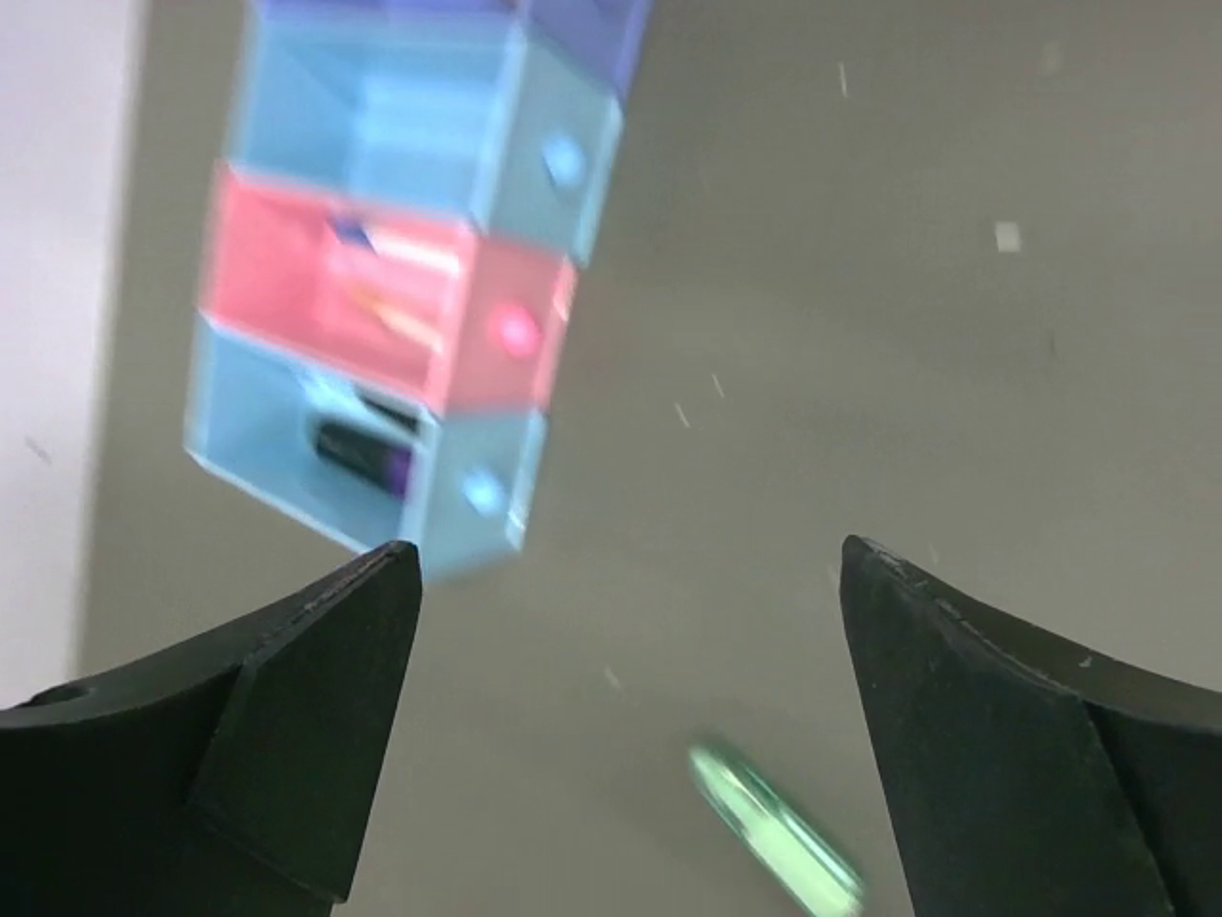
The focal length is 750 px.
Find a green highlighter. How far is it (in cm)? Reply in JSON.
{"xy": [774, 831], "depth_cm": 31.0}
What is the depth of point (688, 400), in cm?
33.1
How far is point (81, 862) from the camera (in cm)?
6.3
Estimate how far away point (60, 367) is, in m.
0.546
